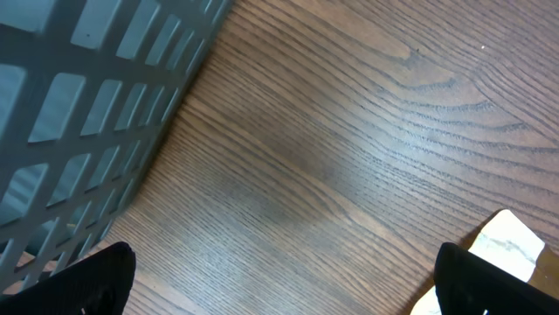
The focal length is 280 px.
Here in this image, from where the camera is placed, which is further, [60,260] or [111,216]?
[111,216]

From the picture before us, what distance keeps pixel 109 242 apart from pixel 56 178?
17.5 centimetres

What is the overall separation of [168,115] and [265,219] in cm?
11.5

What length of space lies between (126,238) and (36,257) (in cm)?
13.2

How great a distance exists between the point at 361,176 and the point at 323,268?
3.36 inches

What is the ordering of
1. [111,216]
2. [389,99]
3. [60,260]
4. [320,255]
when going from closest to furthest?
[60,260] → [111,216] → [389,99] → [320,255]

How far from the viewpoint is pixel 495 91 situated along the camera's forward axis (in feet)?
0.693

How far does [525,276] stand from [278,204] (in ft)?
0.653

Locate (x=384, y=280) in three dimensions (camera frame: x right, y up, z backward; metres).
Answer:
(0.088, -0.103, -0.238)

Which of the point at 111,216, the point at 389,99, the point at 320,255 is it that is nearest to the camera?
the point at 111,216

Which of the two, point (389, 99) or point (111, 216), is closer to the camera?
point (111, 216)

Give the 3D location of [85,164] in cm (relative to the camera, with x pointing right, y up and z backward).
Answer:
(-8.9, -0.3, -12.9)

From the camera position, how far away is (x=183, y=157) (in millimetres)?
243

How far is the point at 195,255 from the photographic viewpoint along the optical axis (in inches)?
9.99

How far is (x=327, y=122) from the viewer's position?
22.7 centimetres

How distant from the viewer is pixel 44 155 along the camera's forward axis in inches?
4.00

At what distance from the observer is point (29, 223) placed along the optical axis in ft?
0.377

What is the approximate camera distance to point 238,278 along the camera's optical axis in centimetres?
25.2

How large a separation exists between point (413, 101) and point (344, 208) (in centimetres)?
10.0

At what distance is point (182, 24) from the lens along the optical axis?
14.2 cm

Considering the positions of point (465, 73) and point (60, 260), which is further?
point (465, 73)

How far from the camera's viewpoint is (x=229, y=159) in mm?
240

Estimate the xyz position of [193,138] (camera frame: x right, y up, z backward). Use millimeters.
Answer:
(-74, 17, -241)
